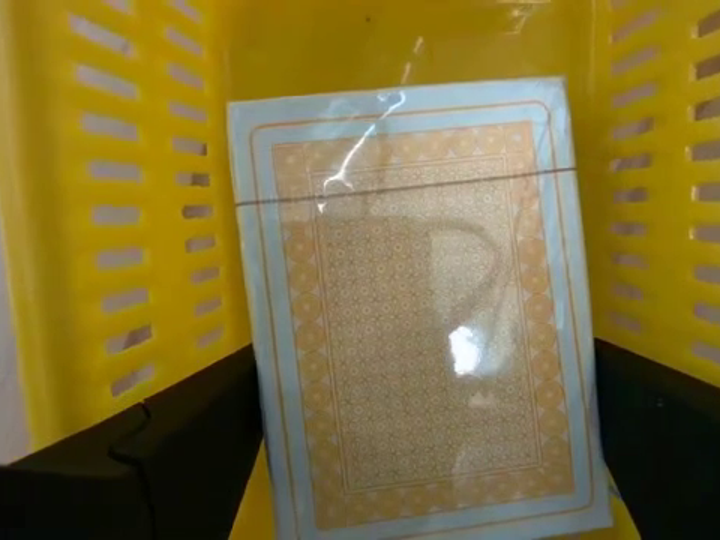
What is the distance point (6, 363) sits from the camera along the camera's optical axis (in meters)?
0.127

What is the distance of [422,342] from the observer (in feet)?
0.294

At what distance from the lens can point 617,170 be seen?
0.370 feet

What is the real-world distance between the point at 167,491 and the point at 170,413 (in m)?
0.011

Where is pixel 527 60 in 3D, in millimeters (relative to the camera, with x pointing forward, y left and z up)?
(114, -40, 50)

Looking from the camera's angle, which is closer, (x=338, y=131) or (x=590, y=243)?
(x=338, y=131)

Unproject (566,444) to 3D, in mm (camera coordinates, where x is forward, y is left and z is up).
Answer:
(90, -39, -33)

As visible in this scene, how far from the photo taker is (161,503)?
0.211 feet

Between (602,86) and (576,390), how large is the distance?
73mm

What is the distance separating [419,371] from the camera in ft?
0.294

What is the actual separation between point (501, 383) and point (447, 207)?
0.112 ft

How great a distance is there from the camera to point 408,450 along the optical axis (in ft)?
0.294

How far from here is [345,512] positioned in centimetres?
8.9

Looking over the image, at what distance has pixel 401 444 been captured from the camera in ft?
0.294

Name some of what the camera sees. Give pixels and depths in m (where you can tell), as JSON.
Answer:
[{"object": "orange-and-white card box", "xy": [413, 300], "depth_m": 0.089}, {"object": "yellow slotted basket", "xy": [93, 225]}]

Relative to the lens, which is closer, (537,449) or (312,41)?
(537,449)
